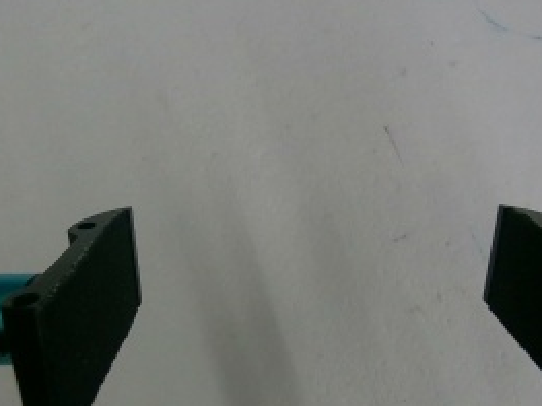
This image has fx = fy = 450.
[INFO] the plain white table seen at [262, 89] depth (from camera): 7.3 inches
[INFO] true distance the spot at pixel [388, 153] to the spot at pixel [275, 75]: 2.2 inches
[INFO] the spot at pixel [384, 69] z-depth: 7.5 inches
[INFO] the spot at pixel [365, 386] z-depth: 6.4 inches
